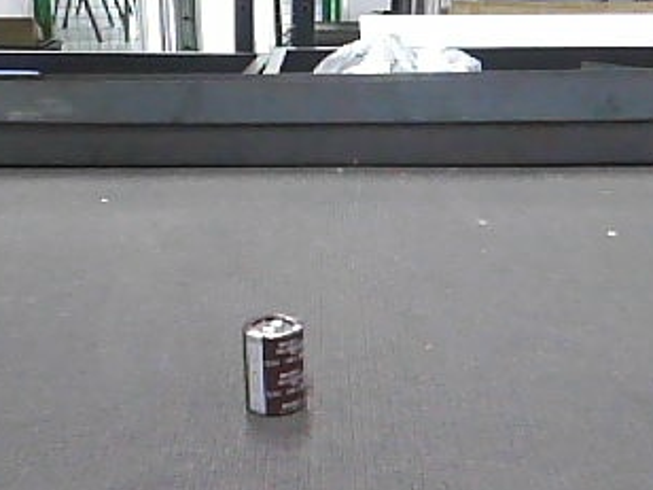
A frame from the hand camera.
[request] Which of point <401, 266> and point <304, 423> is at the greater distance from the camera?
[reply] Point <401, 266>.
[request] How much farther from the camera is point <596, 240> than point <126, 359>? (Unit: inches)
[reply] 6.8 inches.
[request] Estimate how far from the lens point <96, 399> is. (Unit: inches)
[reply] 19.9 inches.
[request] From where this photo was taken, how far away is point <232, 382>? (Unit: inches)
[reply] 20.5 inches.
